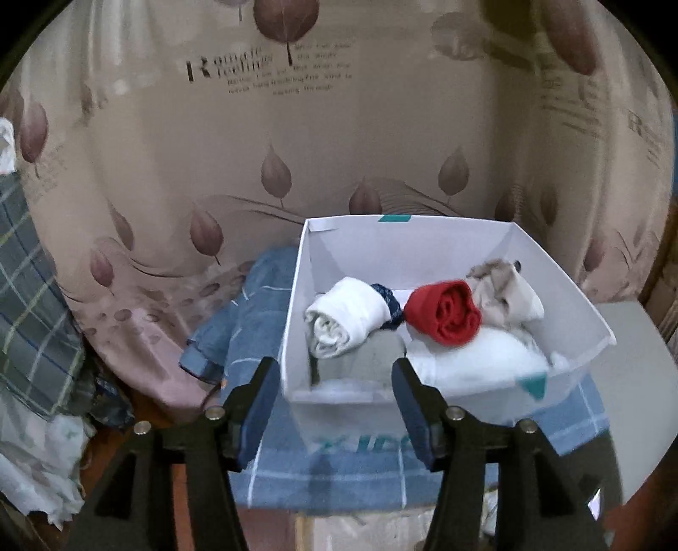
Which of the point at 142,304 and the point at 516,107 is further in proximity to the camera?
the point at 142,304

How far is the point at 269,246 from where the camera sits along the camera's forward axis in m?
0.488

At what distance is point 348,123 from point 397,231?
187 mm

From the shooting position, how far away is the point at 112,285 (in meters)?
0.403

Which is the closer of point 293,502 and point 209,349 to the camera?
point 293,502

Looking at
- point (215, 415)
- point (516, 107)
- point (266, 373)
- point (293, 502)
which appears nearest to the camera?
point (215, 415)

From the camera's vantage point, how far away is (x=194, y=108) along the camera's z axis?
11.20 inches

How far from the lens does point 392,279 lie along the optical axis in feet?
1.183

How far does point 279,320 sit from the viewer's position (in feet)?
1.096

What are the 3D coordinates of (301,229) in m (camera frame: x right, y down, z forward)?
(-0.065, -0.118, 0.482)

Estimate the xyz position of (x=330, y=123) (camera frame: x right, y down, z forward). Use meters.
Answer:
(-0.008, -0.254, 0.334)

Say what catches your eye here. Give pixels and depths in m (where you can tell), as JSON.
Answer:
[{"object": "white box", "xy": [563, 292]}, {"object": "leaf-patterned curtain", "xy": [296, 148], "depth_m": 0.365}, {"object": "white roll", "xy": [343, 318], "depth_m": 0.226}, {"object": "red roll", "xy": [445, 313], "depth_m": 0.211}, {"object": "blue checked towel", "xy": [339, 471], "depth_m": 0.186}]

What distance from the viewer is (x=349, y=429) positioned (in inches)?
6.44

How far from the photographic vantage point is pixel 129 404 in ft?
2.084

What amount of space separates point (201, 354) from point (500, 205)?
64.9cm

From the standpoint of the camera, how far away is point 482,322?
0.767 feet

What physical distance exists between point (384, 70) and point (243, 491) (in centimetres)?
51.7

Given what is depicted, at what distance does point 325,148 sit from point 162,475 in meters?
0.424
